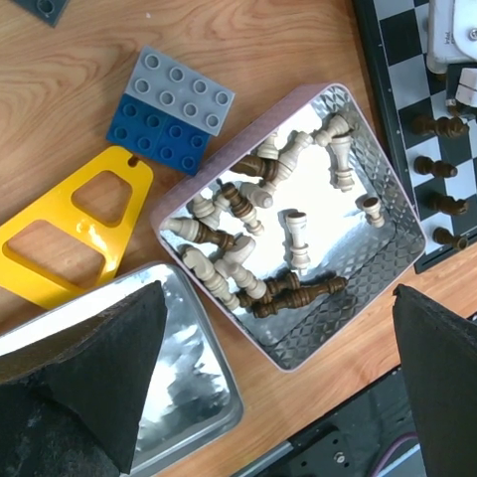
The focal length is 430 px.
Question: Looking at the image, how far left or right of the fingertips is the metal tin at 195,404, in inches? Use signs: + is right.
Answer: -3.1

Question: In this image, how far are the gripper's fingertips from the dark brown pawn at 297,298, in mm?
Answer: 228

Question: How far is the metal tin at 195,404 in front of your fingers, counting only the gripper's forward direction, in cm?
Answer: 4.8

